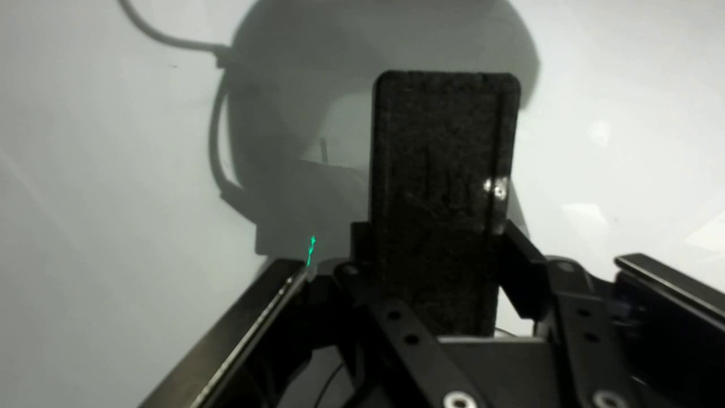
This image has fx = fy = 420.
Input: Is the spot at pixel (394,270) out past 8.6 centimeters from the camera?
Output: yes
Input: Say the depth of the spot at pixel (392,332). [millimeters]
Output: 89 millimeters
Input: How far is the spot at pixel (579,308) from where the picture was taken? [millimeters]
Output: 98 millimeters
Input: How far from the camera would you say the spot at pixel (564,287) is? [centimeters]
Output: 11.3 centimeters
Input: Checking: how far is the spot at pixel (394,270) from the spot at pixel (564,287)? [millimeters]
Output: 67 millimeters
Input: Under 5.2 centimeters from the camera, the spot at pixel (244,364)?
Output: no
